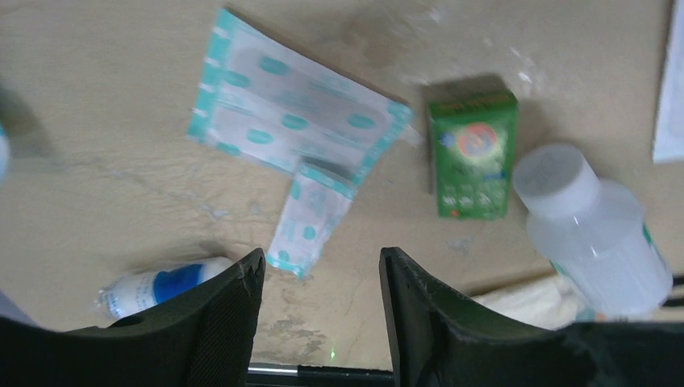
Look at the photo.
To line the gripper up with the white bottle at (587, 231), it needs to move 10.9 centimeters right.
